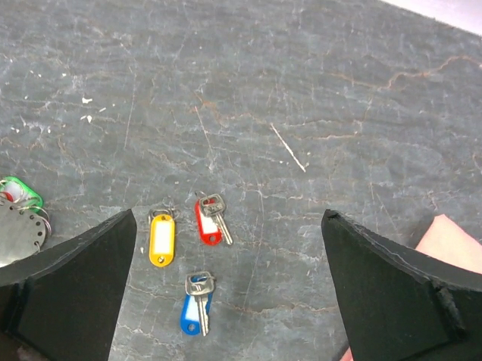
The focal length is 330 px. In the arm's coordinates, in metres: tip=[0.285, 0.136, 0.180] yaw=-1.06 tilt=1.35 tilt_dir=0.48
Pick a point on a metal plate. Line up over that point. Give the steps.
Metal plate: at (12, 230)
Going straight down, the gripper lands at: (211, 279)
Gap right in the image ≈ -0.179 m
Gap up in the image ≈ 0.038 m
Image right, in the arm's axes = (cos(yaw), sin(yaw)) = (cos(-1.06), sin(-1.06)) = (0.489, -0.872)
Image up, in the arm's axes = (-sin(yaw), cos(yaw)) = (0.872, 0.489)
Move = gap right × image right + gap up × image up = -0.179 × (0.489, -0.872) + 0.038 × (0.872, 0.489) = (-0.054, 0.175) m
Target = tip + move = (0.285, 0.136) + (-0.054, 0.175) = (0.231, 0.311) m
Length of the move = √((-0.054)² + 0.175²) = 0.183 m
Lined up before the move (within 0.02 m)? 0.183 ≥ 0.02, so no
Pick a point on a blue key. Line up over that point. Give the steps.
Blue key: at (190, 326)
Going straight down, the gripper lands at: (211, 279)
Gap right in the image ≈ -0.016 m
Gap up in the image ≈ -0.039 m
Image right, in the arm's axes = (cos(yaw), sin(yaw)) = (cos(-1.06), sin(-1.06)) = (0.489, -0.872)
Image up, in the arm's axes = (-sin(yaw), cos(yaw)) = (0.872, 0.489)
Move = gap right × image right + gap up × image up = -0.016 × (0.489, -0.872) + (-0.039) × (0.872, 0.489) = (-0.042, -0.005) m
Target = tip + move = (0.285, 0.136) + (-0.042, -0.005) = (0.243, 0.131) m
Length of the move = √((-0.042)² + (-0.005)²) = 0.042 m
Lined up before the move (within 0.02 m)? 0.042 ≥ 0.02, so no
